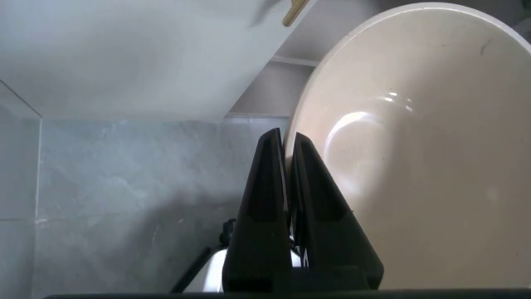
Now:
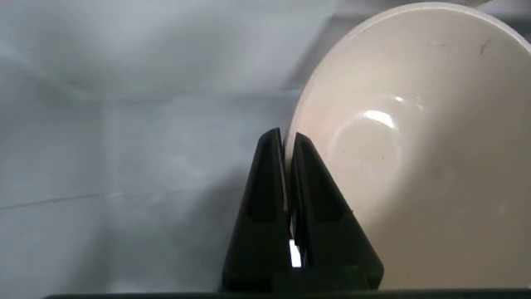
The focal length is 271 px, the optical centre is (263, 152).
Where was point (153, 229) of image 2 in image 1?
[87, 256]
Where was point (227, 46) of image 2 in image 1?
[186, 77]
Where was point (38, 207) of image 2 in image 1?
out of view
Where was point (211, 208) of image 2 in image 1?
[152, 230]
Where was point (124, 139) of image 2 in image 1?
[59, 161]
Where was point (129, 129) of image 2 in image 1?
[65, 151]
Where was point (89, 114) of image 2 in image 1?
[22, 132]
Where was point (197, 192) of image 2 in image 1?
[138, 214]
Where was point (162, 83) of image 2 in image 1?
[113, 105]
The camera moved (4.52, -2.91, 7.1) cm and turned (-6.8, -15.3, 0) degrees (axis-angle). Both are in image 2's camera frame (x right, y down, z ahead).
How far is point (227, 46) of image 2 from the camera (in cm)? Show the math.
Same point in image 1: (186, 77)
Lens distortion: small
Corrected for the turn = (186, 77) rotated by (6.8, 15.3, 0) degrees = (259, 45)
Parallax in x = 259 - 227 = 32 px
Pixels from centre = 259 - 263 = -4 px
Depth = (focal length * move right - pixels from centre * move ahead) / parallax = (271 * 4.52 - (-4) * 7.1) / 32 = (1224.92 - (-28.4)) / 32 = 1253.32 / 32 = 39.2 cm
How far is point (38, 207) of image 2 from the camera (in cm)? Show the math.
Same point in image 1: out of view, so can't triangulate
Estimated depth ~ 42.1 cm
